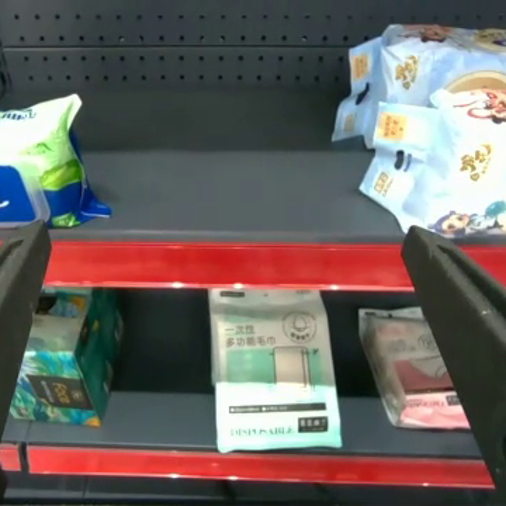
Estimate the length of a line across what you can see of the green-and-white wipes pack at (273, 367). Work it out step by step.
Actual span ≈ 16.8 cm
Edge pixels: (212, 371), (332, 365)
Span in pixels = √((332 - 212)² + (371 - 365)²) = 120 px
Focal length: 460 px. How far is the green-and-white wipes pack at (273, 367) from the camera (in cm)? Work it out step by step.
Depth = focal length × actual span / span in pixels = 460 × 16.8 / 120 = 64.4 cm
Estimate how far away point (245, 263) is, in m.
0.38
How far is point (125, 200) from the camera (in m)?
0.41
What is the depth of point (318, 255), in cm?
37.0
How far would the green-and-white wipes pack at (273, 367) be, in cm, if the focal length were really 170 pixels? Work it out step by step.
Depth = focal length × actual span / span in pixels = 170 × 16.8 / 120 = 23.8 cm
